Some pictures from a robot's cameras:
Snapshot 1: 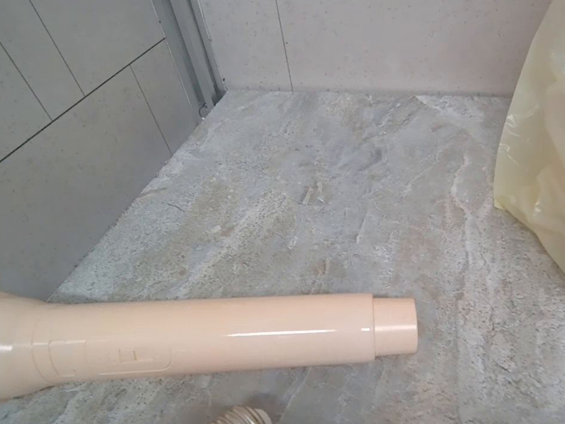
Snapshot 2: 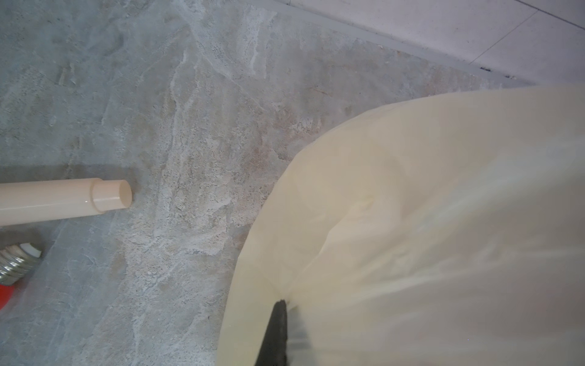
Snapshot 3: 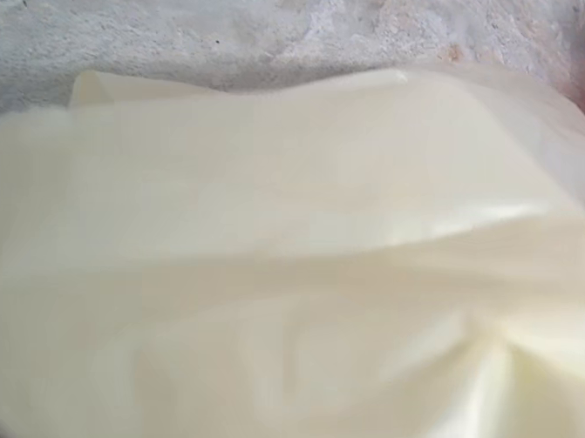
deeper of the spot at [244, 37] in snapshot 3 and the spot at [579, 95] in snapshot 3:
spot at [579, 95] in snapshot 3
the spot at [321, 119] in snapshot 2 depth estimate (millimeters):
254
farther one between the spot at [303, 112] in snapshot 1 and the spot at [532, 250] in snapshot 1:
spot at [303, 112] in snapshot 1
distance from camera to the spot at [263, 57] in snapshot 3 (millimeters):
356
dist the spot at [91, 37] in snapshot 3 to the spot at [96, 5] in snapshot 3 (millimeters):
18
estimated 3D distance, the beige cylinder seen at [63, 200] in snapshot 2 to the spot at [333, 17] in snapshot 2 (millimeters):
357
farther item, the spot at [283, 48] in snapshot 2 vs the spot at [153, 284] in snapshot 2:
spot at [283, 48] in snapshot 2
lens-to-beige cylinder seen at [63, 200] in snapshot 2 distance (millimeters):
166
